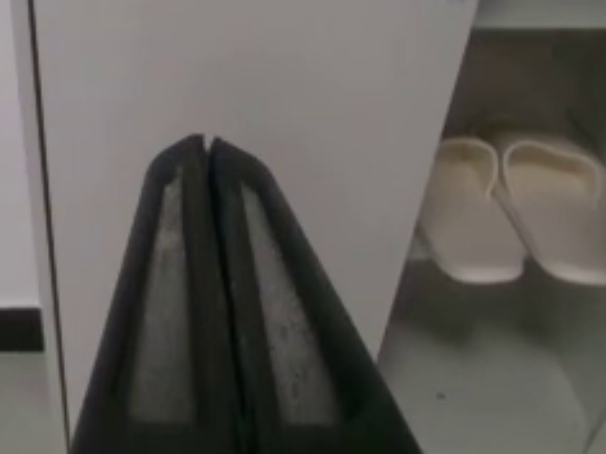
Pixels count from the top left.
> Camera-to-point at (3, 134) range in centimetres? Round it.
About 72 centimetres.
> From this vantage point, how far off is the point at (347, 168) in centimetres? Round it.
About 49 centimetres.
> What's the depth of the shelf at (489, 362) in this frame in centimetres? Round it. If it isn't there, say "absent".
About 83 centimetres.
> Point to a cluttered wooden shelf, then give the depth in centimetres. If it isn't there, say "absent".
absent
